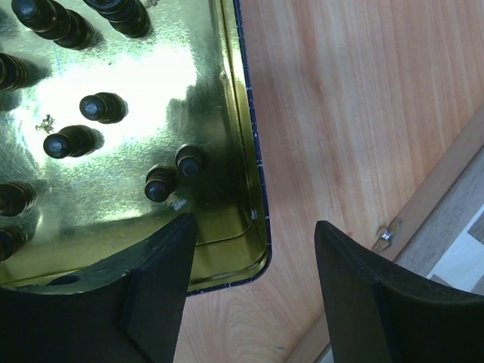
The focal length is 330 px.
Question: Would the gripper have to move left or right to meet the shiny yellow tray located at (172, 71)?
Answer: left

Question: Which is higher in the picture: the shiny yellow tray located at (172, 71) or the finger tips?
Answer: the shiny yellow tray located at (172, 71)

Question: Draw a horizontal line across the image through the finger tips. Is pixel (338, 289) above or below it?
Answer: below

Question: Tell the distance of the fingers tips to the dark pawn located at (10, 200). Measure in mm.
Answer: 116mm

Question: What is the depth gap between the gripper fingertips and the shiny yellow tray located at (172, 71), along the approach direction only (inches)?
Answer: 2.7in

